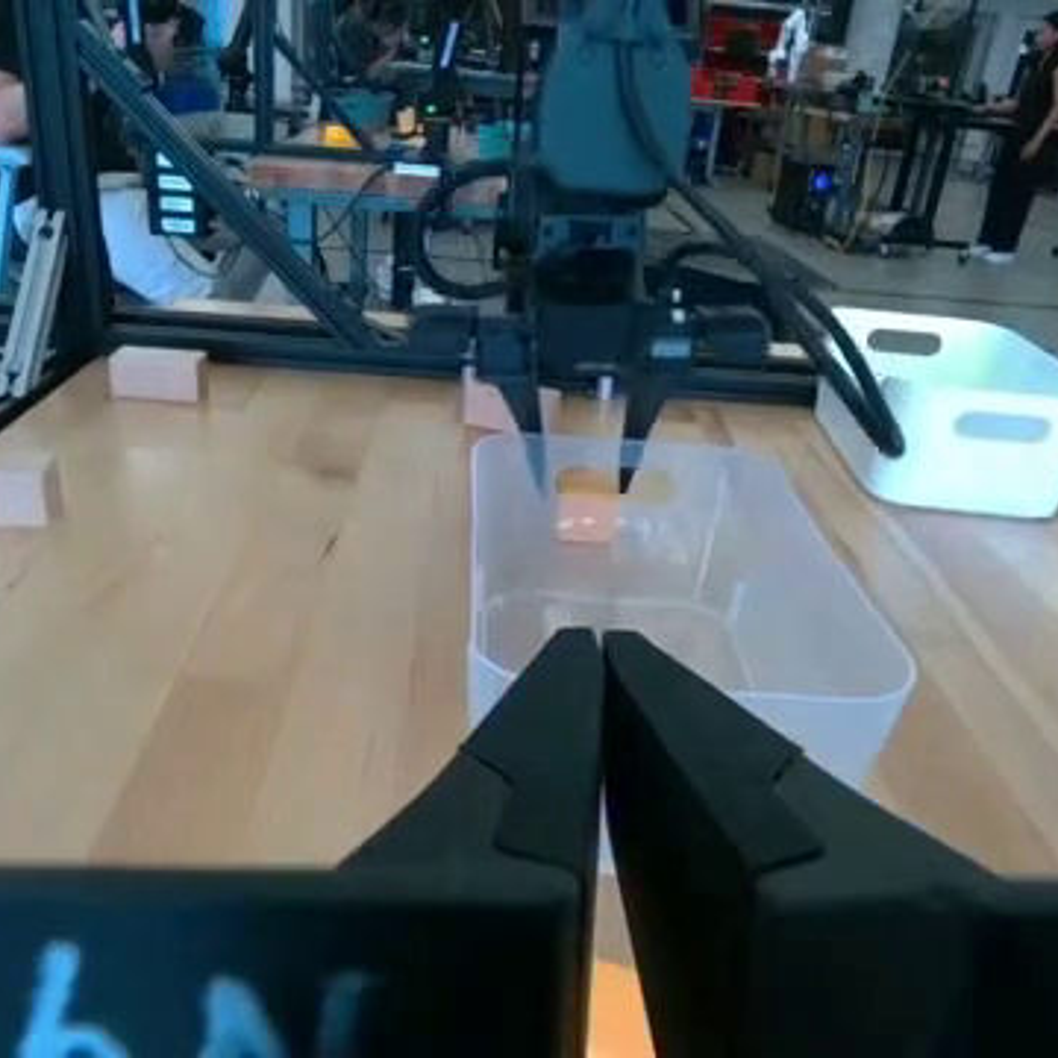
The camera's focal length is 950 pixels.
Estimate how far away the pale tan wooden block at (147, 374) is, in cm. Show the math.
Real size ≈ 6.7 cm
Edge pixels: (110, 374), (204, 374)
Size in pixels = 204 − 110 = 94 px
Depth = focal length × real size ÷ size in pixels = 950 × 6.7 ÷ 94 = 67.7 cm
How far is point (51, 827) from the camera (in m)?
0.312
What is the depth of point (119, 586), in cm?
44.9
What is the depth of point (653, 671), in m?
0.093
